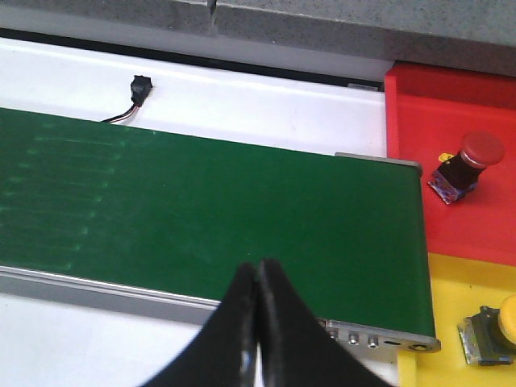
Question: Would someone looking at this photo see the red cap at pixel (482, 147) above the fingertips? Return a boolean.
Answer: true

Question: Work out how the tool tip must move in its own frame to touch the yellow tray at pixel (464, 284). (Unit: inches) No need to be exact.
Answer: right 8 inches, then down 6 inches, then forward 8 inches

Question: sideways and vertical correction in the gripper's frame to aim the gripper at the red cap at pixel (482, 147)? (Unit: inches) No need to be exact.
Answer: right 8 inches, then down 1 inch

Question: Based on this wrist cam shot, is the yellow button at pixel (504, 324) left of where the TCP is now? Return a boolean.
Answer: false

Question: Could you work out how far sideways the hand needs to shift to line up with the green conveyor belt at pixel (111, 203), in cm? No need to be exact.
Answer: left 12 centimetres

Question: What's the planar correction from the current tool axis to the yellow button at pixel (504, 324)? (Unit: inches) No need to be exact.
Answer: right 7 inches, then down 5 inches

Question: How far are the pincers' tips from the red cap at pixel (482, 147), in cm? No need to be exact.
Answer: roughly 32 centimetres

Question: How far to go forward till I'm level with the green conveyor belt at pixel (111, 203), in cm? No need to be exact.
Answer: roughly 21 centimetres

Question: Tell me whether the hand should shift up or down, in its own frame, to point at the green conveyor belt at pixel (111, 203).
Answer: down

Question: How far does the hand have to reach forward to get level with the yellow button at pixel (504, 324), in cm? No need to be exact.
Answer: roughly 15 centimetres

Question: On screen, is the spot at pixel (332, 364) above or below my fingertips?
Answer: below

